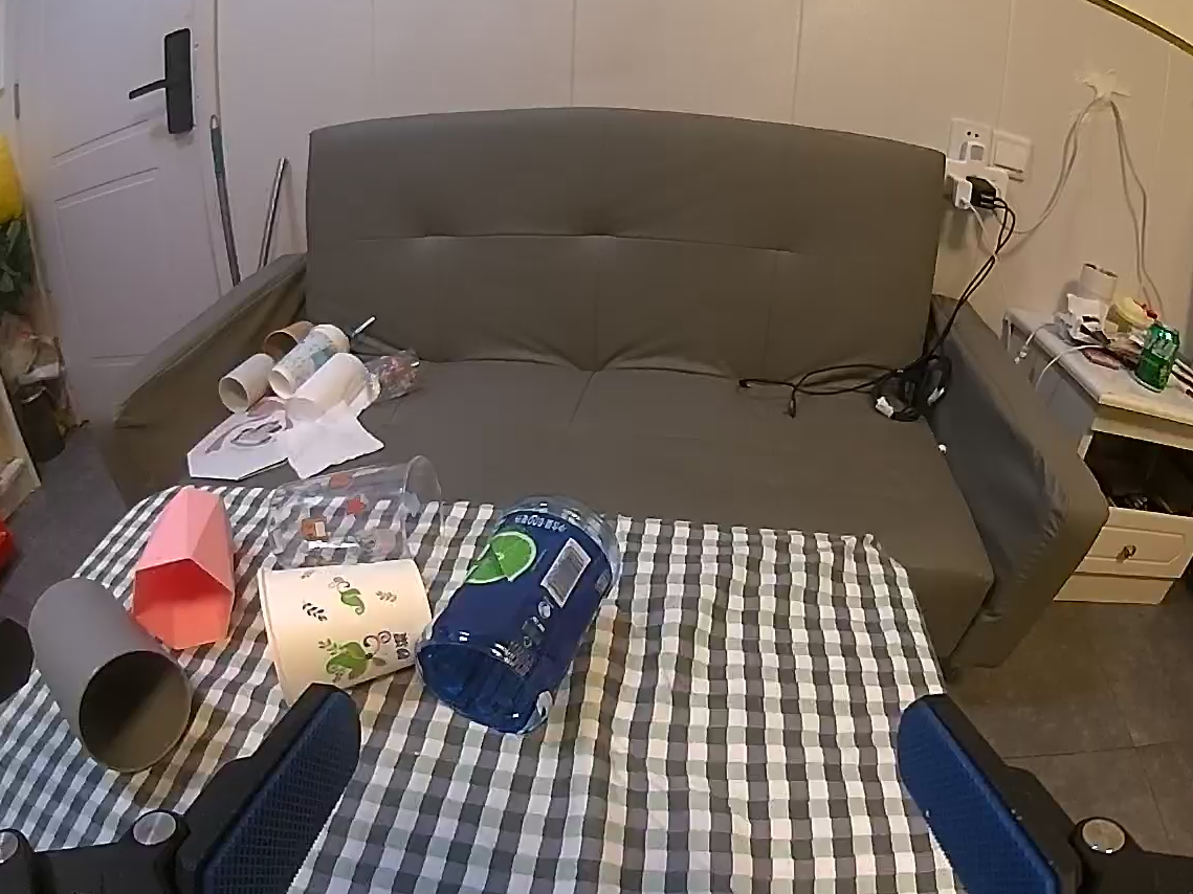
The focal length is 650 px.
**Question:** Determine the physical width of the blue cup at (524, 616). (in mm) Number only.
**Answer:** 62

**Question:** Please report the distance between the lens and the blue cup at (524, 616). (in mm) Number only.
**Answer:** 275

